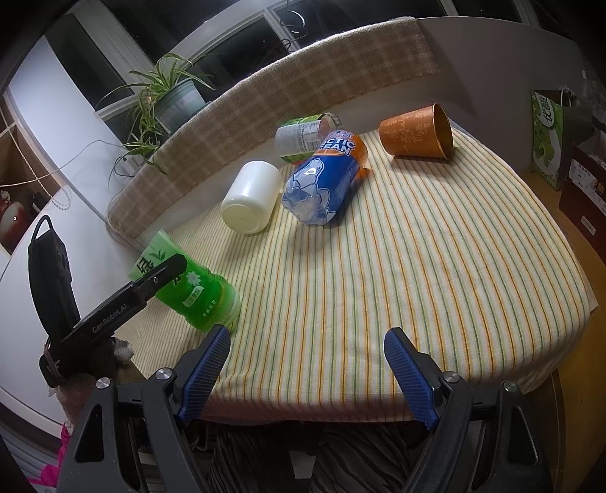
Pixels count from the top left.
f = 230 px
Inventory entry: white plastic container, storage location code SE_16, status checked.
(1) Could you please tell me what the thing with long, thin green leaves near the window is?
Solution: A potted plant
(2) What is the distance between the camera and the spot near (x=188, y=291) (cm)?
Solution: Approx. 20.1cm.
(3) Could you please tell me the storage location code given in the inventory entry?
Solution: SE_16
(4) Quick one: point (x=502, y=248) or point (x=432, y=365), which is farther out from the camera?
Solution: Point (x=502, y=248).
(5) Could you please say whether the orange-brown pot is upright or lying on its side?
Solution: The orange-brown pot is lying on its side.
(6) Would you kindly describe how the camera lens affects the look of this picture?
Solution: The wide-angle lens makes the scene look curved and distorted.
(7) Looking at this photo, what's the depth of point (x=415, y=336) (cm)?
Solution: Approx. 15.2cm.
